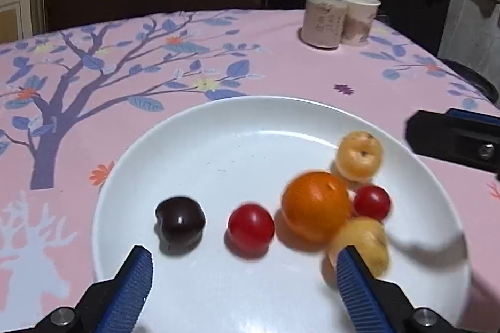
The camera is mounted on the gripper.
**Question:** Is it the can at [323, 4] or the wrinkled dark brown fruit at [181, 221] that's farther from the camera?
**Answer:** can

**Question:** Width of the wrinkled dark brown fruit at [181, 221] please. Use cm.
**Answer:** 3.0

